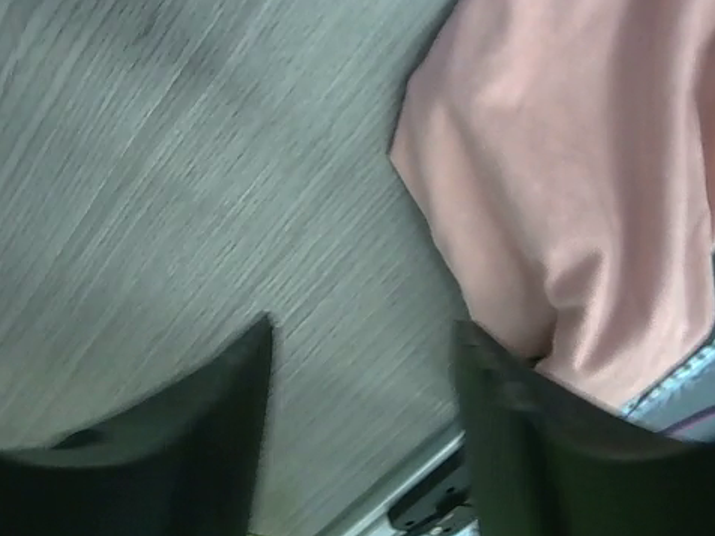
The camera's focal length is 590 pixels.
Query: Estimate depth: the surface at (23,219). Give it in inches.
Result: I'd estimate 7.9 inches.
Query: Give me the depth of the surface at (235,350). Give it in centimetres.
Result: That's 11.7 centimetres.
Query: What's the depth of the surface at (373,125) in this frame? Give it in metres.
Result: Looks like 0.213 metres.
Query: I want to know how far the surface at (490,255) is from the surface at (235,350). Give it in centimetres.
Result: Around 15.4 centimetres, point to point.
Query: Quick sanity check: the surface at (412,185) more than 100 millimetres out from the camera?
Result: yep
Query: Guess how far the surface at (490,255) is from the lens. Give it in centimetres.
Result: Close to 24.7 centimetres.
